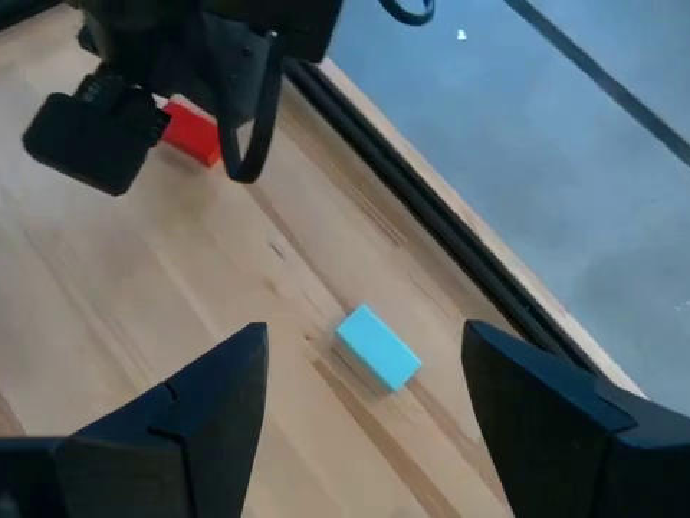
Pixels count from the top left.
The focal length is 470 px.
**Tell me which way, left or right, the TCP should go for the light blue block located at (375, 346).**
right

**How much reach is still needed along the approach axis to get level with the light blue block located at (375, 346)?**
19.5 centimeters

